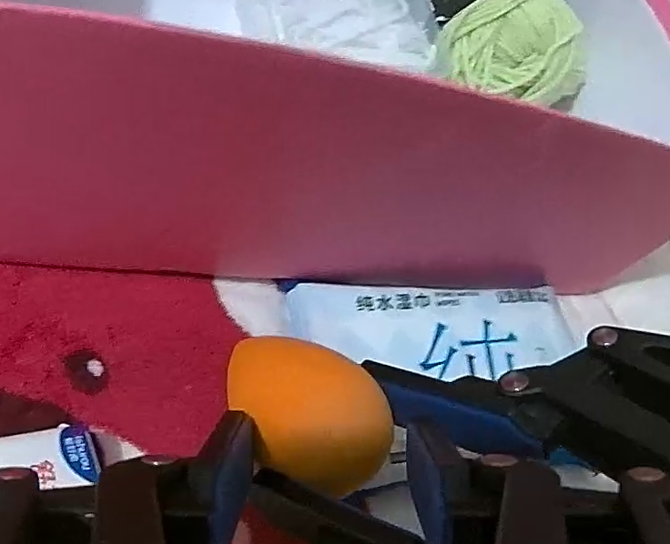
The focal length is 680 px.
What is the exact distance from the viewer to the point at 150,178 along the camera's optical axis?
0.174 m

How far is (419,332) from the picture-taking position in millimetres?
242

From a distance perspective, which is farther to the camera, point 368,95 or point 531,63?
point 531,63

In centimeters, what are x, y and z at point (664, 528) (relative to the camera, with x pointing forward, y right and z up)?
(7.6, 4.3, -3.3)

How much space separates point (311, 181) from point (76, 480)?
0.344 ft

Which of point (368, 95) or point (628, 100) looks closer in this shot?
point (368, 95)

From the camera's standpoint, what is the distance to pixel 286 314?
244 millimetres

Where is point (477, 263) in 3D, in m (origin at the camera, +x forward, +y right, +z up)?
(0.256, 0.054, 0.003)

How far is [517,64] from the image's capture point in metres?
0.292

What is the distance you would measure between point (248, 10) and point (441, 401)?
19.1 cm

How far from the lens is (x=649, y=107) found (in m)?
0.282

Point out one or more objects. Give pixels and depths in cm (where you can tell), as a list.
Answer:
- green yarn ball (500, 2): 28.5 cm
- orange egg-shaped sponge (308, 421)
- clear plastic packet (337, 2)
- pink box (226, 137): 16.4 cm
- blue label (80, 454): 17.1 cm

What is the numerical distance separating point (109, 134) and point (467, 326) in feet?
0.491

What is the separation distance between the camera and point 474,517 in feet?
0.323

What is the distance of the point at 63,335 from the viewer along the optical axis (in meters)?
0.200

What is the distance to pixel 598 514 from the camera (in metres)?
0.088

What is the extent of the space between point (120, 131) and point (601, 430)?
0.144m
